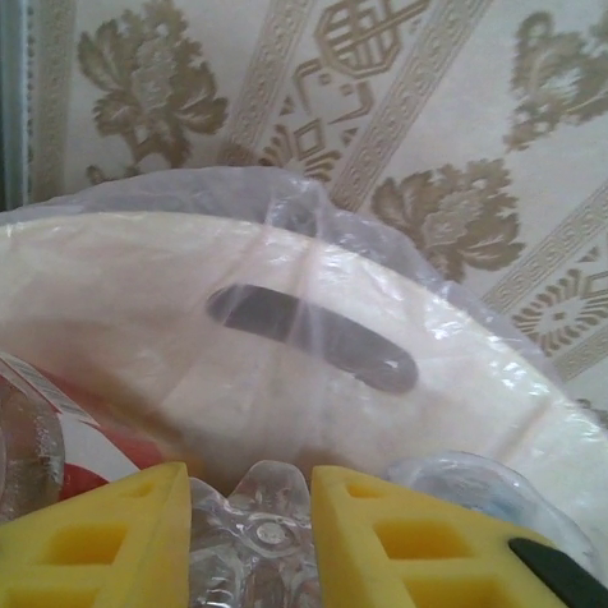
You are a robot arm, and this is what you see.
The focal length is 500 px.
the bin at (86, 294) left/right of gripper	left
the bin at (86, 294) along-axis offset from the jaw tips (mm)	87
